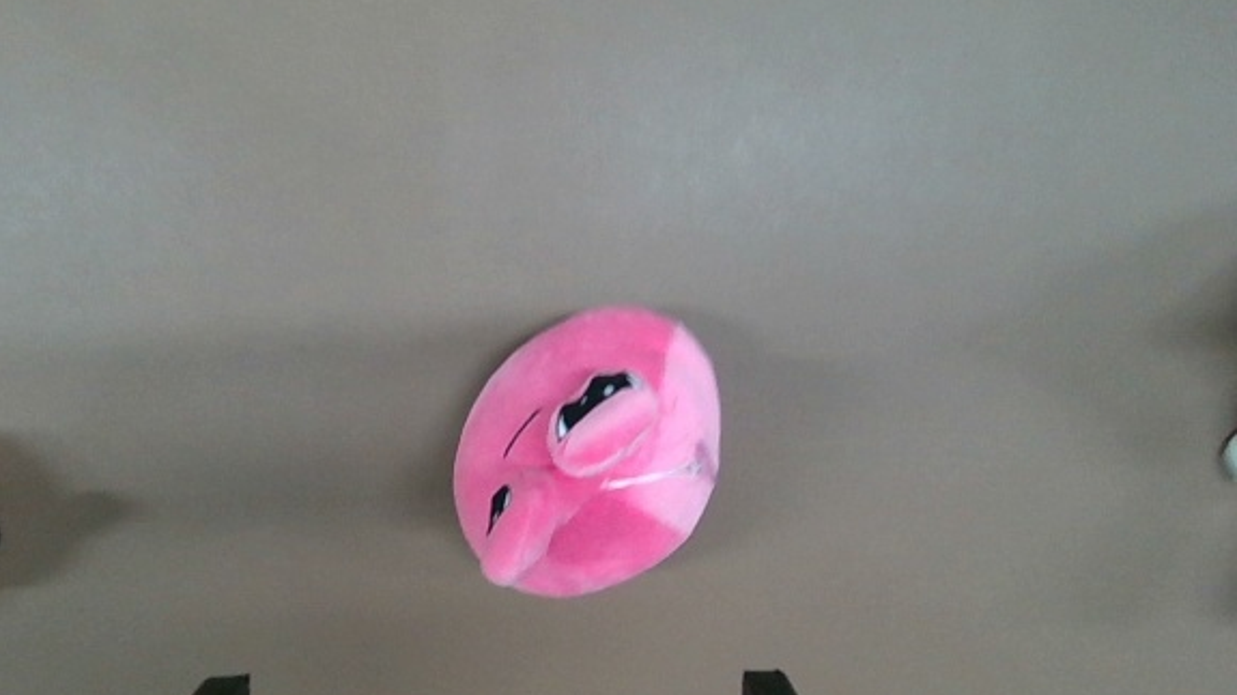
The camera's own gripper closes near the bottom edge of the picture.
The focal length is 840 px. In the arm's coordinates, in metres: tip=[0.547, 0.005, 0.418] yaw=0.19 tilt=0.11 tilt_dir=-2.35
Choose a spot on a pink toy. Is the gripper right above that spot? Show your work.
Pink toy: pixel (588, 448)
Where the gripper would land: (575, 404)
Offset right in the image ≈ 0.007 m
Offset up in the image ≈ -0.018 m
Image right, in the arm's axes = (cos(yaw), sin(yaw)) = (cos(0.19), sin(0.19)) = (0.982, 0.189)
Image up, in the arm's axes = (-sin(yaw), cos(yaw)) = (-0.189, 0.982)
Move = offset right × image right + offset up × image up = 0.007 × (0.982, 0.189) + (-0.018) × (-0.189, 0.982) = (0.010, -0.016) m
Goal = tip + move = (0.547, 0.005) + (0.010, -0.016) = (0.557, -0.011) m
Length of the move = √(0.010² + (-0.016)²) = 0.019 m
Lined up (within 0.02 m)? 0.019 < 0.02, so yes
